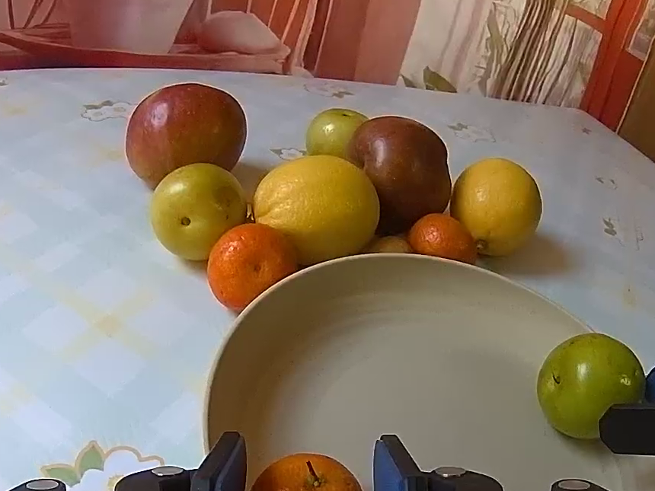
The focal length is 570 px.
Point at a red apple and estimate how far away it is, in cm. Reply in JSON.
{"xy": [184, 125], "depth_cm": 28.5}
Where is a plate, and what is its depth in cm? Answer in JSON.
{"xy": [429, 351], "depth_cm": 25.4}
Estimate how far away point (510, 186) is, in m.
0.304
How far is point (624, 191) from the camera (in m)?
0.473
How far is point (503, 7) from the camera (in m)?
0.604
